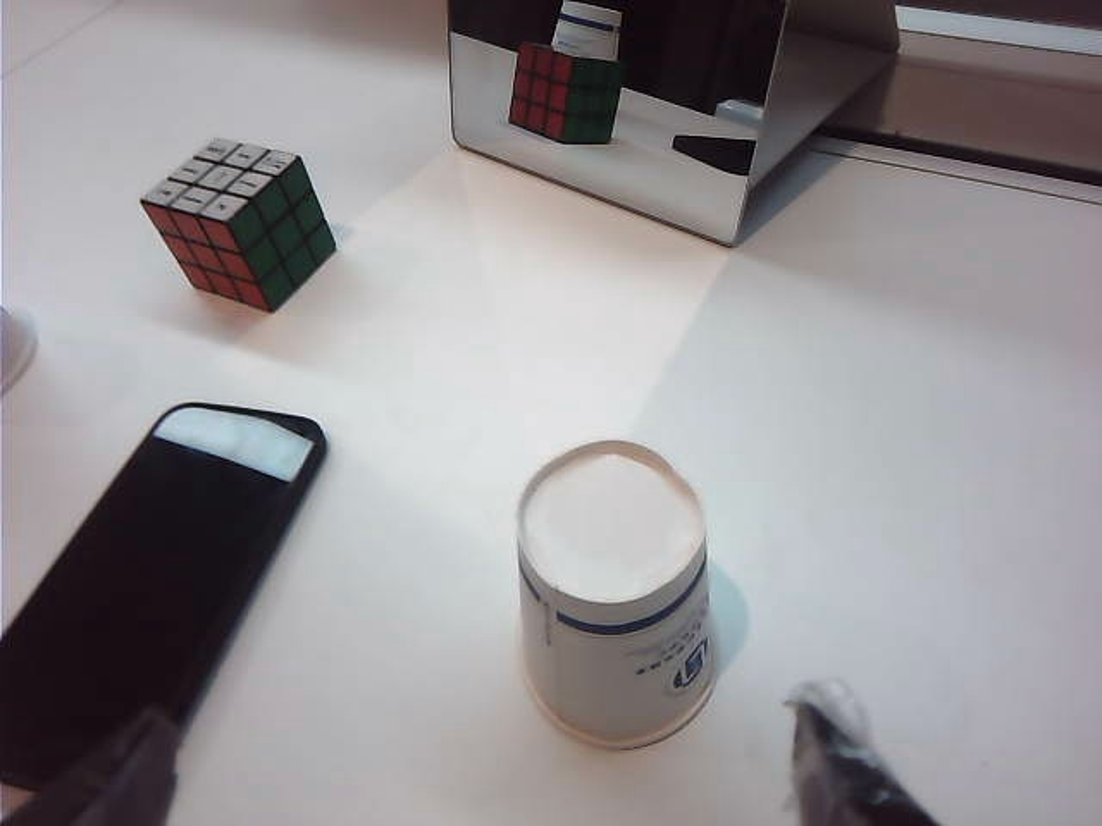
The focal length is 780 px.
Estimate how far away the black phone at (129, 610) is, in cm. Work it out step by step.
Real span ≈ 15.8 cm
Edge pixels: (39, 786), (233, 408)
Span in the image = √((233 - 39)² + (786 - 408)²) = 425 px
Depth = focal length × real span / span in the image = 780 × 15.8 / 425 = 29.0 cm
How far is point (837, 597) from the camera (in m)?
0.29
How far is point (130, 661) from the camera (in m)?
0.28
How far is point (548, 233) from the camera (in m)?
0.43
